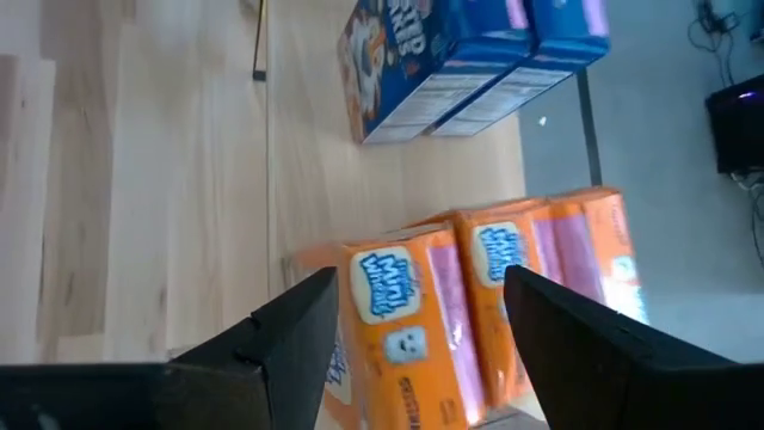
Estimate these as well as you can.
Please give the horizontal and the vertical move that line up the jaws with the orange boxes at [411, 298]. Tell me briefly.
Shift 0.4 cm to the left and 1.3 cm down.
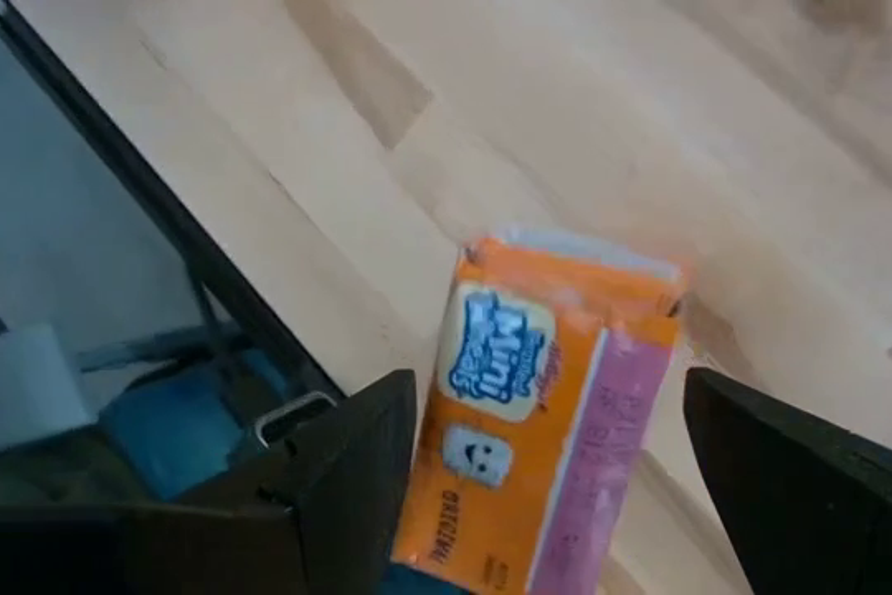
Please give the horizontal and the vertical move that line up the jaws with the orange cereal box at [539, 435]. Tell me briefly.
Shift 0.4 cm to the left and 0.1 cm down.
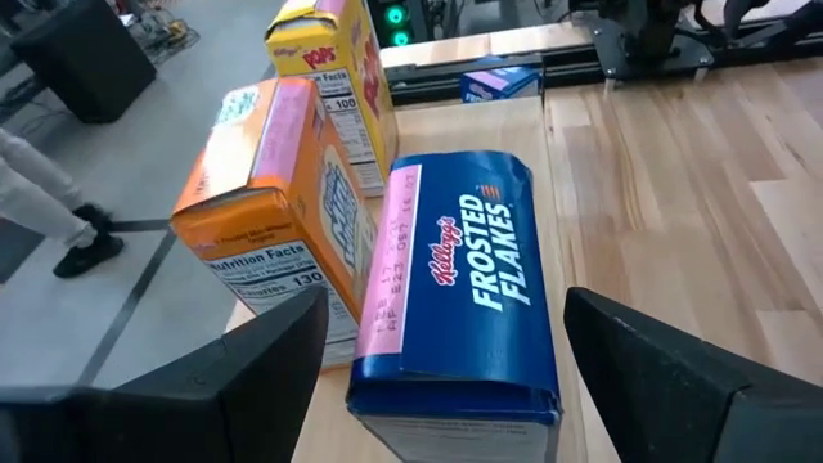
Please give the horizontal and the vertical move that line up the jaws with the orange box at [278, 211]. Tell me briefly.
Shift 5.2 cm to the left and 1.9 cm up.
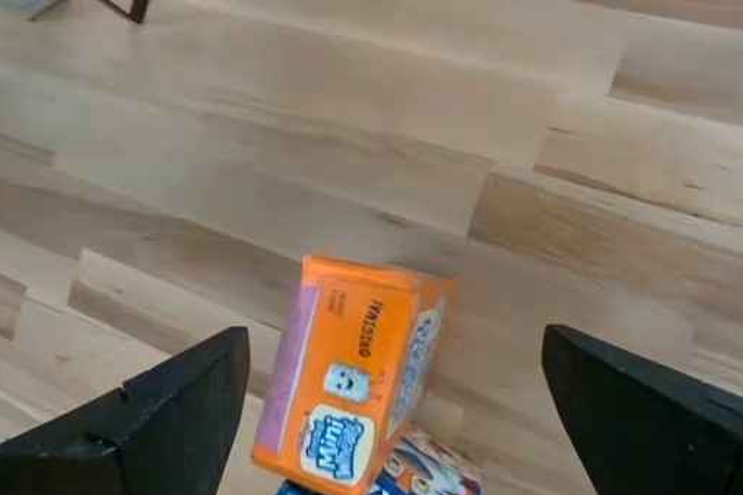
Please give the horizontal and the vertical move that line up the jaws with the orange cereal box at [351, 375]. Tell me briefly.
Shift 1.2 cm to the left and 2.7 cm down.
